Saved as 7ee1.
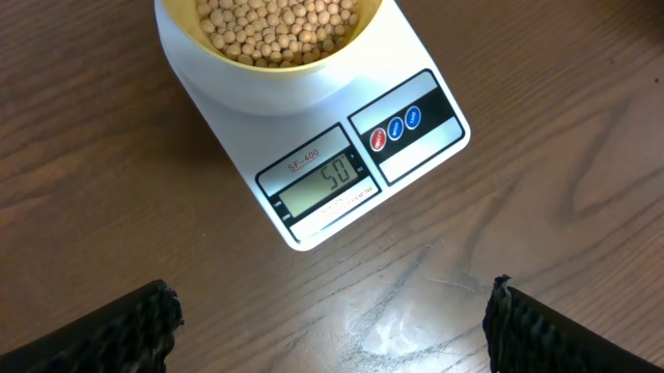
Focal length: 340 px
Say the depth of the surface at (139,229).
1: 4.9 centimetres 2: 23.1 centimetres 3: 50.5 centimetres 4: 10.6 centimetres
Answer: 2
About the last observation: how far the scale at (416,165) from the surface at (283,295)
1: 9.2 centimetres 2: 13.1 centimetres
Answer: 2
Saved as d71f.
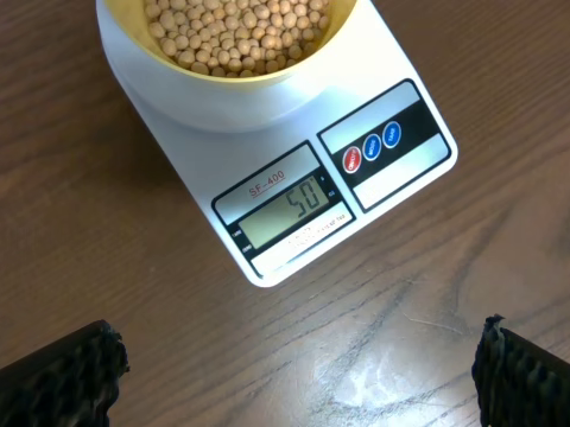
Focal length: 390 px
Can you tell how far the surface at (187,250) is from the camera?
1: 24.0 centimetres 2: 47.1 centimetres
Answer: 1
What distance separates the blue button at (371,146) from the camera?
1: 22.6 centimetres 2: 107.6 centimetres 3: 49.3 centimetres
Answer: 1
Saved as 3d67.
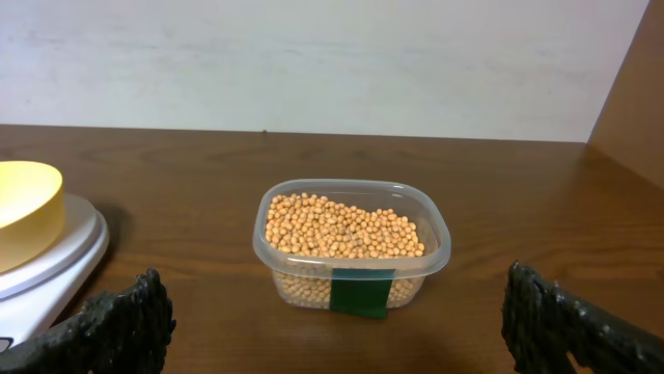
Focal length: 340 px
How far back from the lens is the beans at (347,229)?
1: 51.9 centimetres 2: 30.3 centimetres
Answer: 2
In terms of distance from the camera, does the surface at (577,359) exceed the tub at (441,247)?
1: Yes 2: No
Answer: 2
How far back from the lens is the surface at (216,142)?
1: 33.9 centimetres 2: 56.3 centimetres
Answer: 2
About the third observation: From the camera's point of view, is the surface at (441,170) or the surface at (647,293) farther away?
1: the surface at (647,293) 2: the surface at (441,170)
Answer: 2
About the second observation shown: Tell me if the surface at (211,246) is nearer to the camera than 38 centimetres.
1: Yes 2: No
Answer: 1
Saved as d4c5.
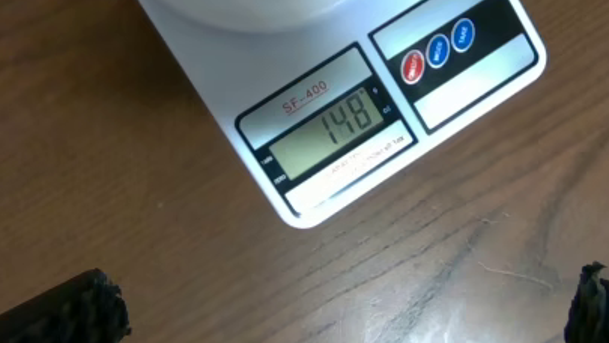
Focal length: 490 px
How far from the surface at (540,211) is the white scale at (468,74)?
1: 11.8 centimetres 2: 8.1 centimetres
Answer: 2
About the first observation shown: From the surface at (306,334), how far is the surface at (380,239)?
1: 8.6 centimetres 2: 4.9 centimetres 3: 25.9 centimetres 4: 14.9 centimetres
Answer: 1
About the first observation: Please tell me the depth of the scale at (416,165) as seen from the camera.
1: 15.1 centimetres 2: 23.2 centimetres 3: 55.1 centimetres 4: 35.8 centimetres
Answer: 2
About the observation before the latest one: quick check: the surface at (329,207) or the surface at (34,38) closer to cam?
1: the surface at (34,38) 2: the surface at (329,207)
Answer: 2
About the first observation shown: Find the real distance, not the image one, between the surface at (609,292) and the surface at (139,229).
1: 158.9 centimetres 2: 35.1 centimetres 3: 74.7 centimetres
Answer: 2
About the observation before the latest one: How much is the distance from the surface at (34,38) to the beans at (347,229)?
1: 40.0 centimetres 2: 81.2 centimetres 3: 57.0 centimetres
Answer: 3
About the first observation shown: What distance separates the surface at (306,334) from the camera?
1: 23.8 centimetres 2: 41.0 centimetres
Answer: 1
